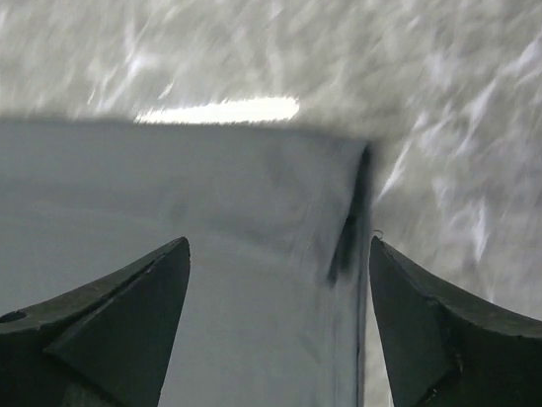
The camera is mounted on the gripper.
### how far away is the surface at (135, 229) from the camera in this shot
27.3 cm

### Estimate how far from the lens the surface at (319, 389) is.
24.9 cm

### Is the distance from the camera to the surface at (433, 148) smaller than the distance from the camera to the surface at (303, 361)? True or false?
true

